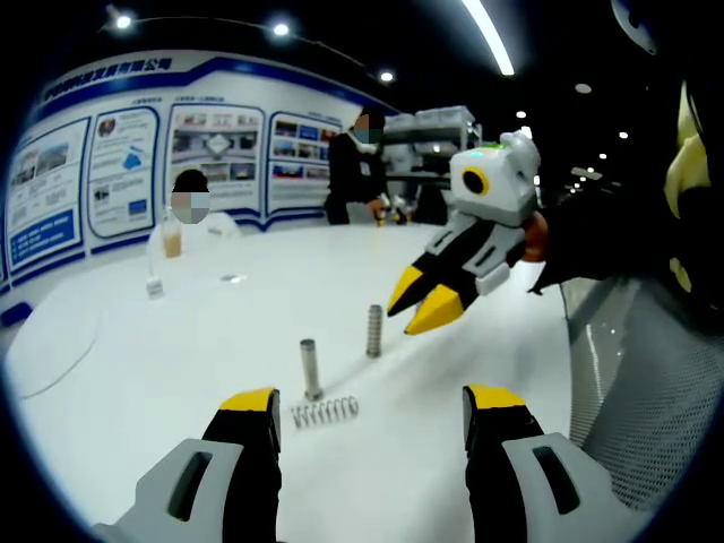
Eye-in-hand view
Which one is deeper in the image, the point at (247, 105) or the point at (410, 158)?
The point at (410, 158) is the more distant one.

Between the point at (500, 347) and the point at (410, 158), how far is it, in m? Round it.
It's about 3.0 metres.

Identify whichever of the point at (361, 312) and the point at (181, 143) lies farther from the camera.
The point at (181, 143) is further away.

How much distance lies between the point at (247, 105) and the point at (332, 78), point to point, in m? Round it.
It comes to 1.1 metres.

